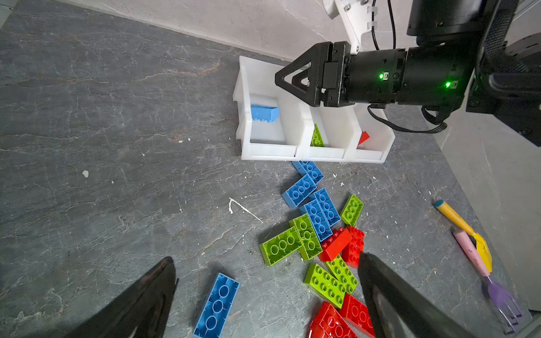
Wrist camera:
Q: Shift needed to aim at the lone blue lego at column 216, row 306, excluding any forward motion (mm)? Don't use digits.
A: left sixty-eight millimetres, then down one hundred eighty millimetres
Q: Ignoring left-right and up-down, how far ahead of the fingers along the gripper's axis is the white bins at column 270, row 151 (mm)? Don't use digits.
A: two hundred fifty-two millimetres
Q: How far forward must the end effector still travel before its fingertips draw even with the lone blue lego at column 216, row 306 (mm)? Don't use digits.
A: eighty millimetres
